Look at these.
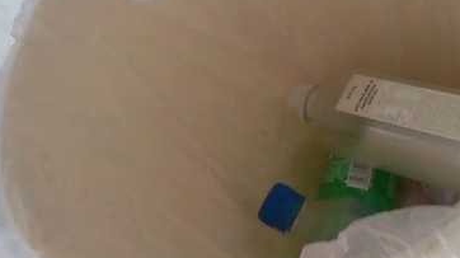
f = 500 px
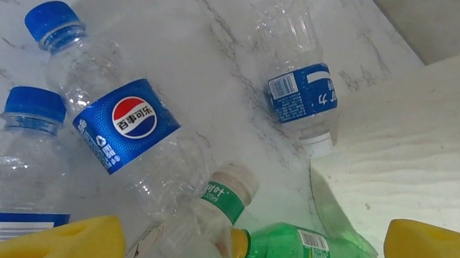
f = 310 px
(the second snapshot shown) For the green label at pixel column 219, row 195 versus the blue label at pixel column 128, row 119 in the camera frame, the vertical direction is down.
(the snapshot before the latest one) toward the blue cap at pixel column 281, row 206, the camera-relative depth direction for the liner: farther
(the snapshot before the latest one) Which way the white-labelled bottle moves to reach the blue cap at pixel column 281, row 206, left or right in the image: left.
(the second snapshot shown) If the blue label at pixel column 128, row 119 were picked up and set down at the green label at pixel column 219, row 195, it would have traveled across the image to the right.
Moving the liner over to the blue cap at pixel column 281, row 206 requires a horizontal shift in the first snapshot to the left.
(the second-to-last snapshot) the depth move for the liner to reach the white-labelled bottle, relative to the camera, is farther
